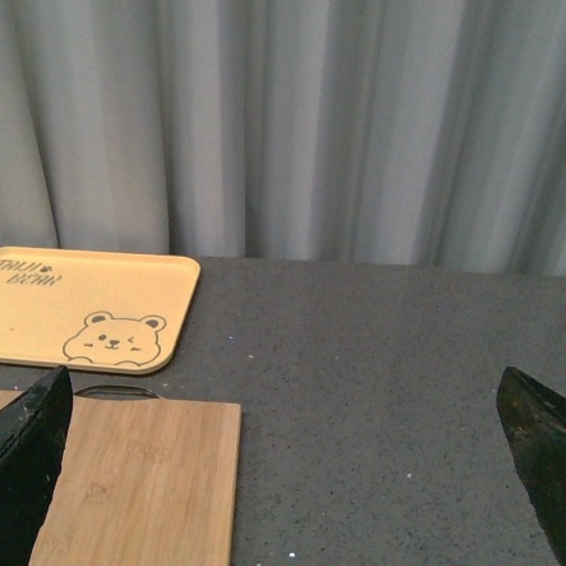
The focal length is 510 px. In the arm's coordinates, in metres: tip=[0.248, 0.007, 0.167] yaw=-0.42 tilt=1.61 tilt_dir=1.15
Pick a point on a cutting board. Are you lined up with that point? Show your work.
Cutting board: pixel (145, 489)
Where the gripper would land if lowered vertically: below the picture
Gap right in the picture ~ -0.080 m
Gap up in the picture ~ 0.178 m
Picture right, in the arm's axes = (cos(yaw), sin(yaw)) = (cos(-0.42), sin(-0.42)) = (0.913, -0.408)
Picture up, in the arm's axes = (-sin(yaw), cos(yaw)) = (0.408, 0.913)
Move = gap right * picture right + gap up * picture up = -0.080 * (0.913, -0.408) + 0.178 * (0.408, 0.913) = (0.000, 0.195) m
New position = tip + move = (0.248, 0.007) + (0.000, 0.195) = (0.248, 0.202) m
Distance to move = sqrt(0.000**2 + 0.195**2) = 0.195 m
Lined up (within 0.02 m)? 0.195 >= 0.02, so no
